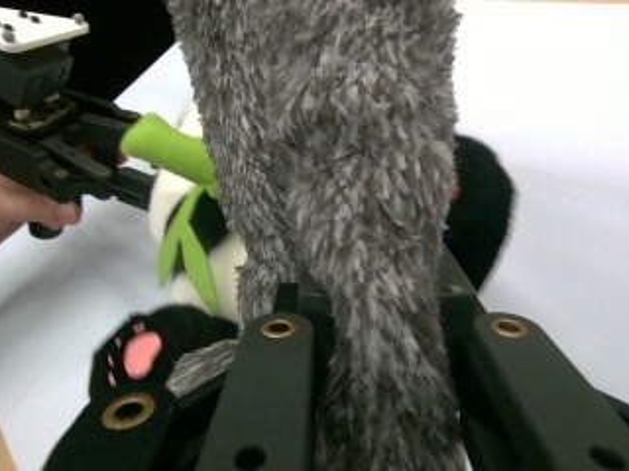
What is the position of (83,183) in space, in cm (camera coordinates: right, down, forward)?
(-14.7, -3.3, 27.9)

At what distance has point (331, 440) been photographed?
80 mm

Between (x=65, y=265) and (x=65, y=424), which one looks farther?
(x=65, y=265)

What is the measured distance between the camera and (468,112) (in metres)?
0.30

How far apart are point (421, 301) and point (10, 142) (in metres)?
0.30

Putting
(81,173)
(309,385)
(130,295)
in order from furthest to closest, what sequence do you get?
(130,295) → (81,173) → (309,385)

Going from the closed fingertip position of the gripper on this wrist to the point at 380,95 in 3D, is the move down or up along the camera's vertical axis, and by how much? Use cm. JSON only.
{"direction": "up", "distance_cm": 3.1}

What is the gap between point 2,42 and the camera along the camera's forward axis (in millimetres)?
251

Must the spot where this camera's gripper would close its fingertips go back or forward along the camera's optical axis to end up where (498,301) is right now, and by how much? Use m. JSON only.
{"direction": "forward", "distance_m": 0.110}

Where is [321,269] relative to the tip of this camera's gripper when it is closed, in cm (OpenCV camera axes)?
(-1.3, 0.0, -3.1)

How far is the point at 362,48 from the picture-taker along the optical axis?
7.5cm

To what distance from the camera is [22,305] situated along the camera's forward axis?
39.8 centimetres

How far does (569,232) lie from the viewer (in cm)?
22.4

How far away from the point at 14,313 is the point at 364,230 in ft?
1.41

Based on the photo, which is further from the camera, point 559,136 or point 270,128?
point 559,136

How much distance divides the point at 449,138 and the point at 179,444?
66 millimetres

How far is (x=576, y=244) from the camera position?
0.719 ft

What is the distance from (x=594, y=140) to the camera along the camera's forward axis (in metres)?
0.25

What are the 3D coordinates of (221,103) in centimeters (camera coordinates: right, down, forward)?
(-2.1, -3.0, 9.9)

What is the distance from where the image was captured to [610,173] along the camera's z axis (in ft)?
0.76

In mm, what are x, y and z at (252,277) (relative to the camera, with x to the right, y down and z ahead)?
(-16, 11, 109)

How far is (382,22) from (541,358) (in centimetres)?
6.1

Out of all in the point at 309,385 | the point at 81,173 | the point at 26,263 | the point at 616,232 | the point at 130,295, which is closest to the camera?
the point at 309,385

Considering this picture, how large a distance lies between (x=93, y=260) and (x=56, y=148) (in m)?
0.14

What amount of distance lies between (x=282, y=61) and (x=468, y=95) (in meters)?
0.27

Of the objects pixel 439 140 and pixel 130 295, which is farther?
pixel 130 295

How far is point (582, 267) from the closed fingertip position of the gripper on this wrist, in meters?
0.16
